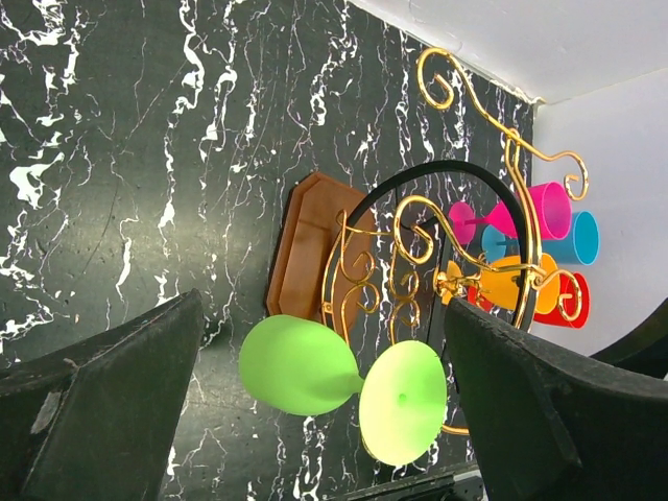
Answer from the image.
**Question:** Let me know the depth of the spot at pixel x=209, y=111.
**Answer:** 47.0 cm

**Question:** Let me know the depth of the spot at pixel x=545, y=163.
**Answer:** 87.3 cm

**Question:** Let me know the depth of the spot at pixel x=253, y=244.
**Answer:** 49.4 cm

**Question:** Let me know the depth of the spot at pixel x=479, y=331.
**Answer:** 11.4 cm

**Question:** Let me know the depth of the spot at pixel x=303, y=137.
**Answer:** 54.1 cm

**Question:** Let me know the depth of the spot at pixel x=230, y=93.
**Answer:** 48.5 cm

**Question:** Looking at this photo, what's the depth of the spot at pixel x=225, y=241?
**Answer:** 47.5 cm

**Question:** Could you tell me how far apart the spot at pixel x=303, y=137 and the spot at pixel x=253, y=244 really are?
**Answer:** 16.1 cm

